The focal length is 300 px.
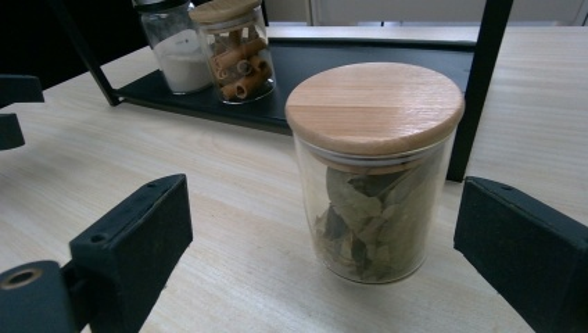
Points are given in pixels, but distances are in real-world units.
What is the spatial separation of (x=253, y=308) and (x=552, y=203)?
0.180 m

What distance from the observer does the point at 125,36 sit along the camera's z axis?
2.868 ft

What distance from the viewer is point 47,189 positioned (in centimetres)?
25.1

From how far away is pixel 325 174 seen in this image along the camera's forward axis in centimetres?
11.7

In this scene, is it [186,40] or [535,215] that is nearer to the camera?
[535,215]

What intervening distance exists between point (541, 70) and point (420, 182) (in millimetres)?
291

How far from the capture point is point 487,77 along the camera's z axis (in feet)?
0.503

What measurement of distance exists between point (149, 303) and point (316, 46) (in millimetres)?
382

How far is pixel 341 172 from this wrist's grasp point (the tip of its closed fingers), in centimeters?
1.0

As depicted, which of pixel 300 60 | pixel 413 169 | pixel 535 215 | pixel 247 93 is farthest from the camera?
pixel 300 60

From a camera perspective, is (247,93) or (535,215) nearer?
(535,215)

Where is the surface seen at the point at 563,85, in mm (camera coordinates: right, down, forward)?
(247, -75, 275)

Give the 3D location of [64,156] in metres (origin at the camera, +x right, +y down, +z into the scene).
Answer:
(-0.223, -0.011, 0.291)

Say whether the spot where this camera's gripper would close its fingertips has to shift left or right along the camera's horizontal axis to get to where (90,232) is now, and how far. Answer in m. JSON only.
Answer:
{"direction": "left", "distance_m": 0.051}

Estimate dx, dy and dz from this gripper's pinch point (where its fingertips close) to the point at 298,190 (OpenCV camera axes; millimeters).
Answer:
(-5, 10, 98)

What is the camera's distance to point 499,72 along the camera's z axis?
12.08 inches

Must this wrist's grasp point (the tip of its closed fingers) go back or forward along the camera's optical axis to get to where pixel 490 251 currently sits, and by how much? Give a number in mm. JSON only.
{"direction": "back", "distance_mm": 30}

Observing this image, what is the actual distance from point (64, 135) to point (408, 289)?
14.43 inches

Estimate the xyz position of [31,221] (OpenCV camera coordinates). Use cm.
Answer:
(-19.6, 4.0, 22.3)

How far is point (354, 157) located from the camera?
103mm

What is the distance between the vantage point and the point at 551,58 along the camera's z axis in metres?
0.318

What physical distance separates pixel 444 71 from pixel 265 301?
26.8cm

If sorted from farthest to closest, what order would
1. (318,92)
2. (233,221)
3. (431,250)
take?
(233,221) → (431,250) → (318,92)

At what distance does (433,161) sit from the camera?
0.111 meters

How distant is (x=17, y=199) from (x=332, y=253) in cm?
26.5

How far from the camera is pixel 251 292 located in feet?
0.516

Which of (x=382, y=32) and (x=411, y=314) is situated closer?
(x=411, y=314)
